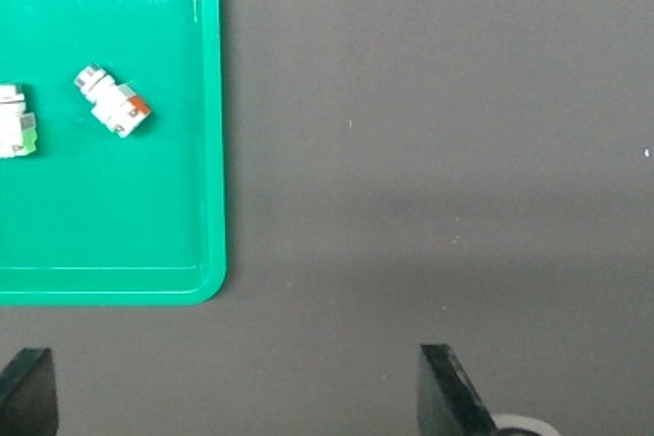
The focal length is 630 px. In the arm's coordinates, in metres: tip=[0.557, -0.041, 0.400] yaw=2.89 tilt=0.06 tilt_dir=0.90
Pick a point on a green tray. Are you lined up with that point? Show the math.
Green tray: at (102, 218)
Where the gripper would land: (279, 153)
Offset right in the picture ≈ -0.164 m
Offset up in the picture ≈ -0.057 m
Picture right, in the arm's axes = (cos(yaw), sin(yaw)) = (cos(2.89), sin(2.89)) = (-0.969, 0.249)
Picture up, in the arm's axes = (-sin(yaw), cos(yaw)) = (-0.249, -0.969)
Move = offset right × picture right + offset up × picture up = -0.164 × (-0.969, 0.249) + (-0.057) × (-0.249, -0.969) = (0.173, 0.014) m
New position = tip + move = (0.557, -0.041) + (0.173, 0.014) = (0.730, -0.027) m
Length of the move = √(0.173² + 0.014²) = 0.174 m
Lined up (within 0.02 m)? 0.174 ≥ 0.02, so no
